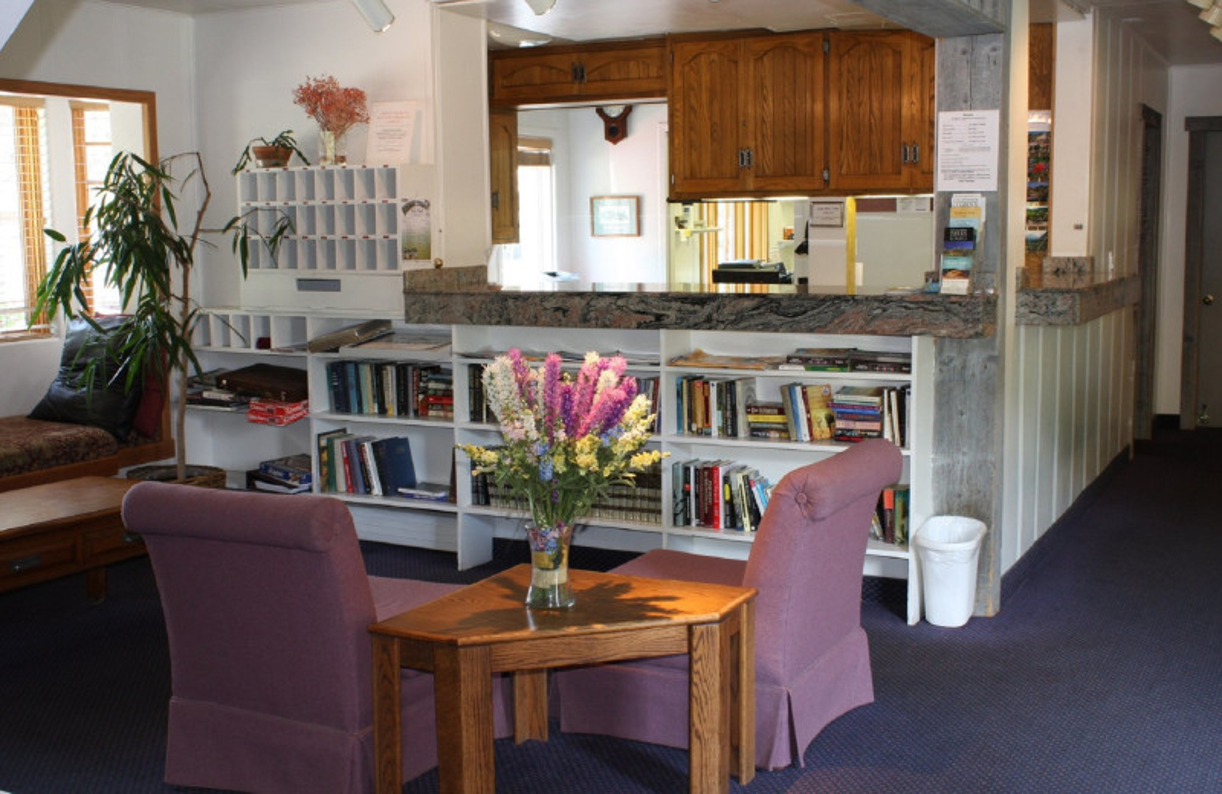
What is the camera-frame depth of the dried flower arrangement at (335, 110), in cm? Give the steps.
Edges: (293, 101), (368, 101)
Actual span across the view: about 33.7 cm
Span in pixels = 368 - 293 = 75 px
Focal length: about 1330 px
Depth = focal length * actual span / span in pixels = 1330 * 33.7 / 75 = 597.6 cm
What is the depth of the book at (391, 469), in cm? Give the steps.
Edges: (384, 438), (397, 495)
Actual span across the view: about 26.0 cm
Span in pixels = sqrt((397 - 384)^2 + (495 - 438)^2) = 58 px
Depth = focal length * actual span / span in pixels = 1330 * 26.0 / 58 = 596.2 cm
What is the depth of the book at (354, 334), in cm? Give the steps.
Edges: (307, 350), (391, 323)
Actual span across the view: about 39.9 cm
Span in pixels = sqrt((391 - 307)^2 + (350 - 323)^2) = 88 px
Depth = focal length * actual span / span in pixels = 1330 * 39.9 / 88 = 603.0 cm
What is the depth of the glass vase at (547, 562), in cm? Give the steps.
Edges: (551, 526), (550, 610)
Actual span across the view: about 20.6 cm
Span in pixels = sqrt((551 - 550)^2 + (610 - 526)^2) = 84 px
Depth = focal length * actual span / span in pixels = 1330 * 20.6 / 84 = 326.2 cm
